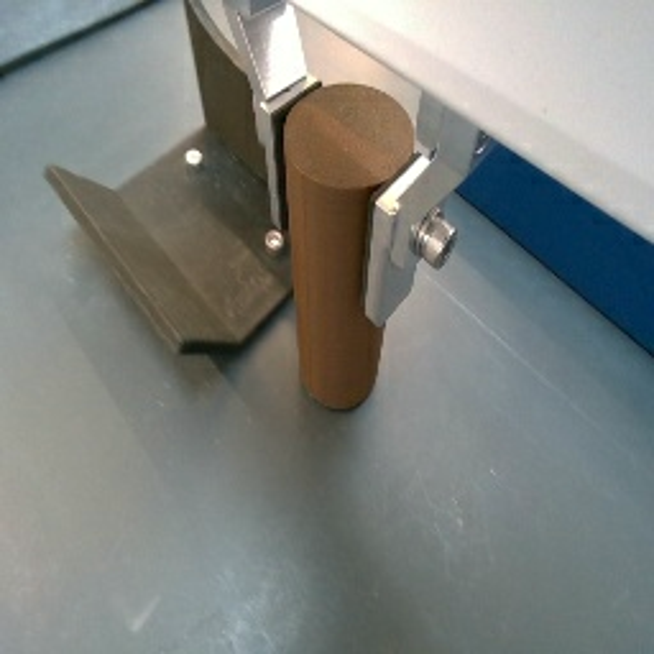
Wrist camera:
Is the peg @ (341, 256) located more distant from the camera compared to the surface at (226, 54)? Reply YES or NO.
Answer:
NO.
How far does the surface at (305, 509) lie from the point of view of this shot? I need it in millimeters. Leave out the unit.
Answer:
173
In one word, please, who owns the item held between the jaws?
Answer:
Unknown
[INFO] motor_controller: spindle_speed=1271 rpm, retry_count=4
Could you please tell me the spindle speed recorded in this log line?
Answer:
1271 rpm
I'd like the distance from the camera to the surface at (174, 578). I need it in millimeters. Leave out the unit.
Answer:
161
Please report the distance between the lens and the surface at (88, 634). I need it in millimeters. Leave out the unit.
Answer:
152
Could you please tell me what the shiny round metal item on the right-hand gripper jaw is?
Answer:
A bolt or screw head
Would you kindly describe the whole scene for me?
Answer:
A brown cylinder stands upright between two metal gripper jaws, above a smooth grey surface. To the left is a dark, angled bracket-like piece with two small shiny screws. A pale panel crosses the upper right, with a dark blue area beneath it.
